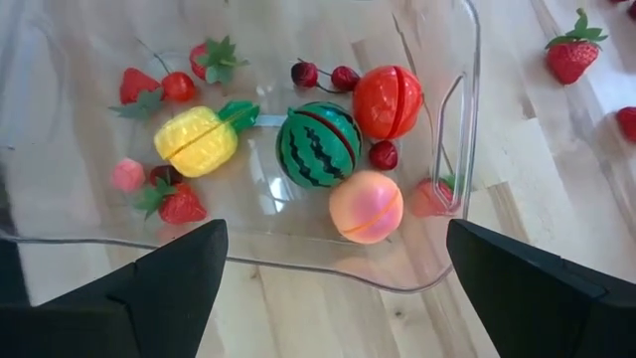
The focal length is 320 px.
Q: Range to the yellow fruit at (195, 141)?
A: It's roughly 0.232m from the lens.
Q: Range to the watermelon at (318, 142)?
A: It's roughly 0.215m from the lens.
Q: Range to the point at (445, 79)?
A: It's roughly 0.280m from the lens.
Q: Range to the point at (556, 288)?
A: It's roughly 0.067m from the lens.
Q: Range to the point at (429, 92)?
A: It's roughly 0.279m from the lens.
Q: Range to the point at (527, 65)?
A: It's roughly 0.281m from the lens.
